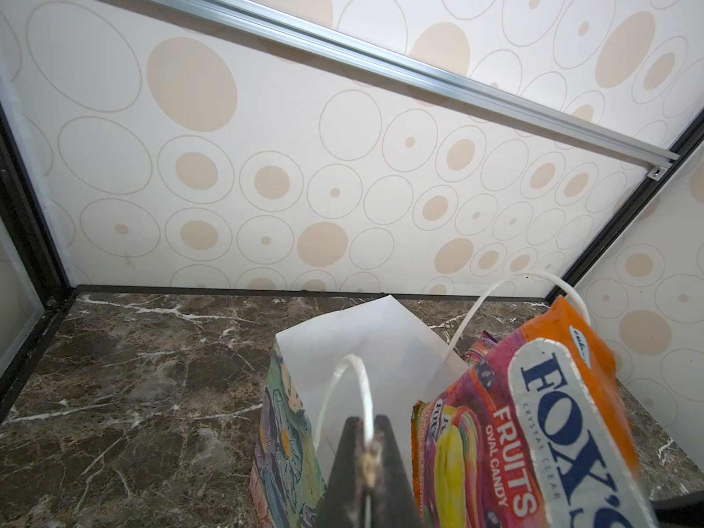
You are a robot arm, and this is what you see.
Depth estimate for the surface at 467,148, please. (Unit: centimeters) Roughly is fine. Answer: The depth is 55 cm.
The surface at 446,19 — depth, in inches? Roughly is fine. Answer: 16 in.
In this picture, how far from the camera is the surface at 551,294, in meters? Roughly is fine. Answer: Depth: 0.90 m.
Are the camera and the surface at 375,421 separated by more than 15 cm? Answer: no
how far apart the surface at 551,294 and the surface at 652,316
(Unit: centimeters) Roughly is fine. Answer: Somewhere around 24 cm.
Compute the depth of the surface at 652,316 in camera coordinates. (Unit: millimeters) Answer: 687 mm or so.
